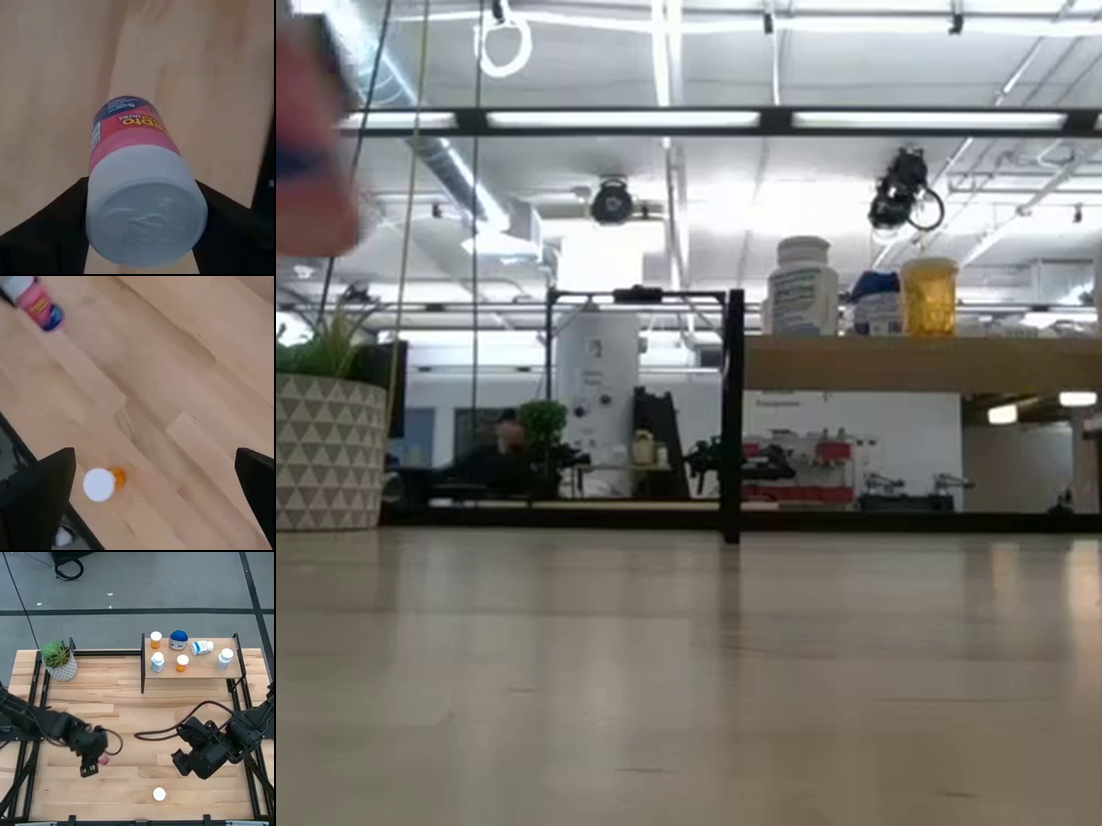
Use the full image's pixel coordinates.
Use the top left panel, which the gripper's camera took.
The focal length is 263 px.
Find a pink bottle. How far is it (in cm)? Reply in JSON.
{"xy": [134, 175], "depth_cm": 7.8}
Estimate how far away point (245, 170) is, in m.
0.31
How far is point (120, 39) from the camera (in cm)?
25.3
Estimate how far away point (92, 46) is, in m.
0.25
